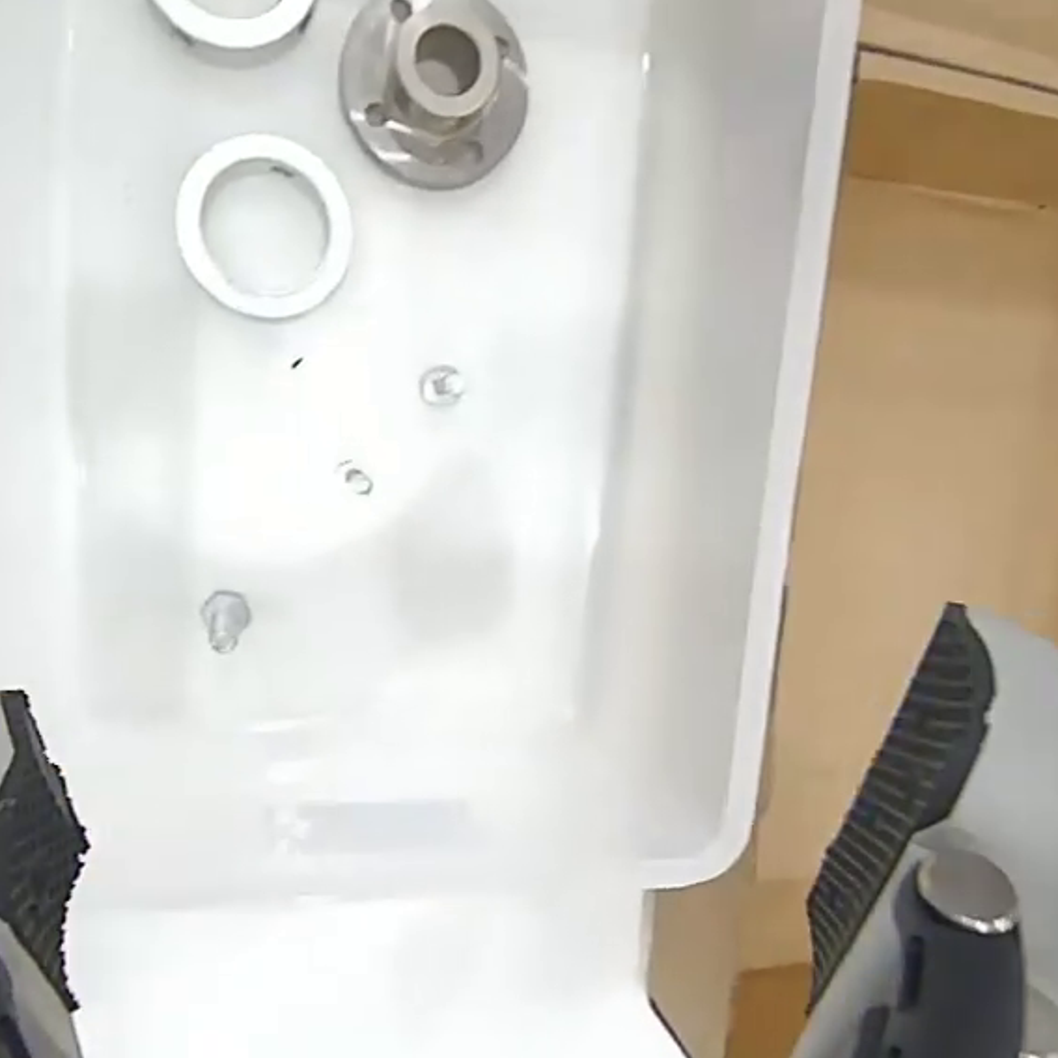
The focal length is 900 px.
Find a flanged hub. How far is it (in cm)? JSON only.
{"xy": [435, 86], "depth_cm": 24.9}
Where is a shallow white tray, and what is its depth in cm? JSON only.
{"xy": [709, 250], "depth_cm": 26.4}
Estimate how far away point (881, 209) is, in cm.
30.6
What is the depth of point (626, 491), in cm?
30.6
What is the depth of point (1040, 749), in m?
0.09
